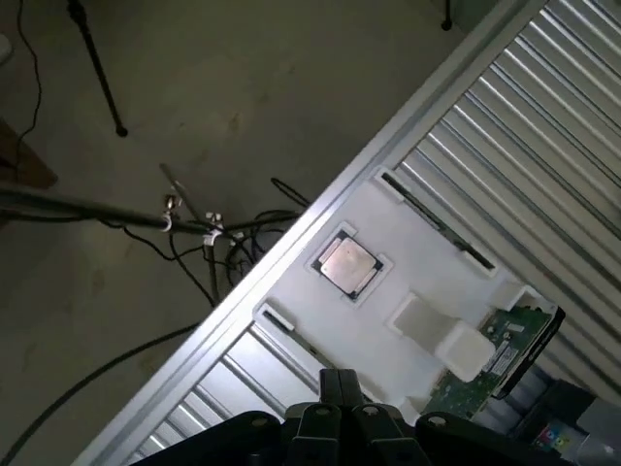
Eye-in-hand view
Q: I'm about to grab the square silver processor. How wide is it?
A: The square silver processor is approximately 1.9 inches in width.
